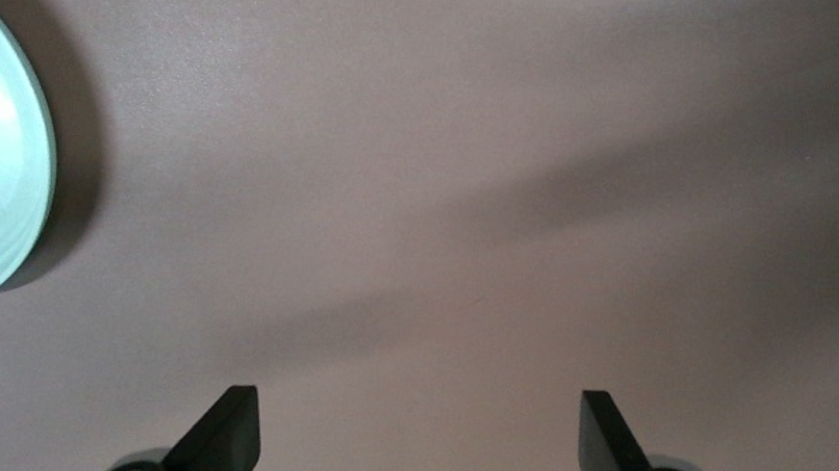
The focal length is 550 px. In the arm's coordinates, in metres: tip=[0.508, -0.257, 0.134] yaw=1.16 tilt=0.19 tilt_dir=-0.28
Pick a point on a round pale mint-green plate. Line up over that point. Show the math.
Round pale mint-green plate: pixel (26, 127)
Going straight down, the gripper lands at: (429, 253)
Gap right in the image ≈ -0.194 m
Gap up in the image ≈ 0.076 m
Image right, in the arm's axes = (cos(yaw), sin(yaw)) = (cos(1.16), sin(1.16)) = (0.399, 0.917)
Image up, in the arm's axes = (-sin(yaw), cos(yaw)) = (-0.917, 0.399)
Move = gap right × image right + gap up × image up = -0.194 × (0.399, 0.917) + 0.076 × (-0.917, 0.399) = (-0.147, -0.148) m
Target = tip + move = (0.508, -0.257) + (-0.147, -0.148) = (0.361, -0.405) m
Distance to move = √((-0.147)² + (-0.148)²) = 0.209 m
Lined up before the move (within 0.02 m)? 0.209 ≥ 0.02, so no
